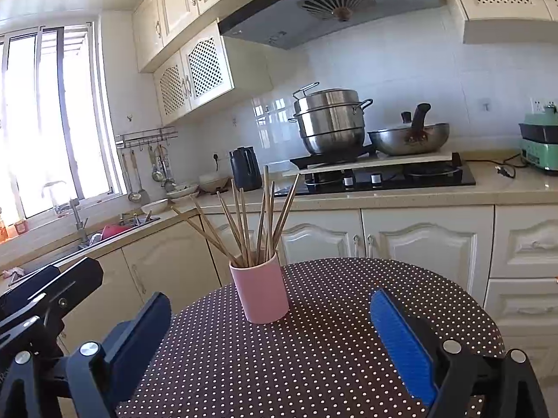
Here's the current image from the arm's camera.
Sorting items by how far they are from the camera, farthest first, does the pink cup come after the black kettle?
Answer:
yes
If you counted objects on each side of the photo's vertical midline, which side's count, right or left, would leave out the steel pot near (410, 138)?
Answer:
left
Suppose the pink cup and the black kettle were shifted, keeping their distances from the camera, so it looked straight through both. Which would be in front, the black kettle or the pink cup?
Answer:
the pink cup
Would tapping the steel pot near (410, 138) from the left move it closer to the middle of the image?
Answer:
no
